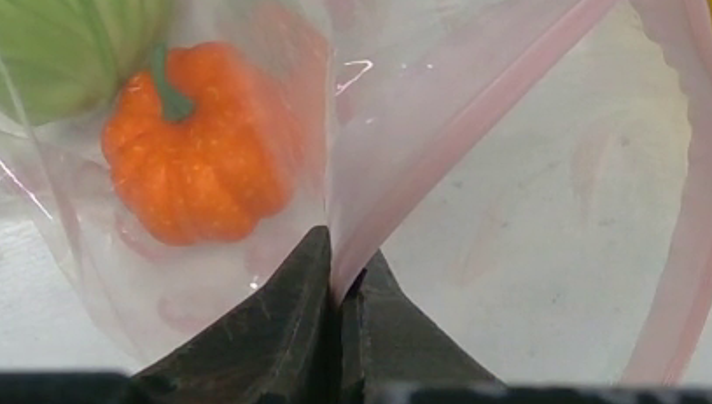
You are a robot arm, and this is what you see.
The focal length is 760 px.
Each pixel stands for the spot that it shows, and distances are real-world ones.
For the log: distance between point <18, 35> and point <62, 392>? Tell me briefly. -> Approximately 10.9 inches.
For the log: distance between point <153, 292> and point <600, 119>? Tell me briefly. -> Approximately 9.6 inches.
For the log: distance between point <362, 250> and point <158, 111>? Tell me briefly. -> Approximately 7.5 inches.
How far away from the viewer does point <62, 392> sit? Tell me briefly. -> Roughly 1.3 inches.
